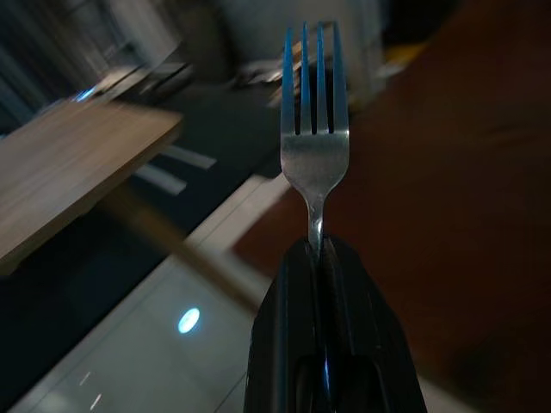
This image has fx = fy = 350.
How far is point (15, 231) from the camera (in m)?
0.459
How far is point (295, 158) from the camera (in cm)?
12.1
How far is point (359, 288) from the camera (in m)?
0.080
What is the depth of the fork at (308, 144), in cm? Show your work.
Real size ~ 2.3 cm
Edges: (281, 144), (348, 144)
Size in the image = 348 - 281 = 67 px
Depth = focal length * real size / size in the image = 350 * 2.3 / 67 = 12.0 cm
